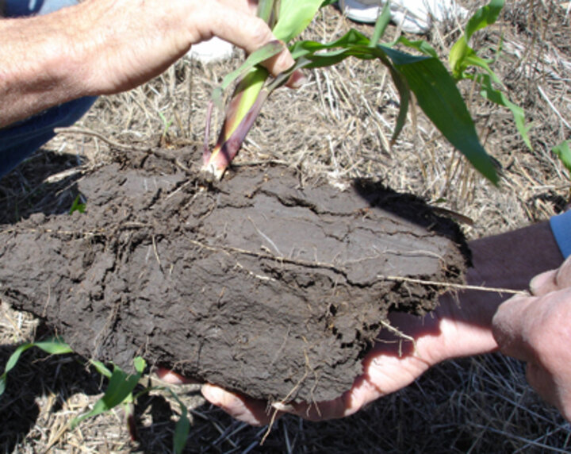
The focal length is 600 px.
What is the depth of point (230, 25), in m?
0.535
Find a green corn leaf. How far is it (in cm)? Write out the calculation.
Location: (416, 81)
Opposite edges: (300, 41), (497, 178)
Apparent size = √((497 − 300)² + (178 − 41)²) = 240 px
Actual size ≈ 20.0 cm
Distance from the camera = focal length × actual size / apparent size = 600 × 20.0 / 240 = 50.0 cm
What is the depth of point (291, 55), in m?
0.548
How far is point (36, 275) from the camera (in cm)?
53.0
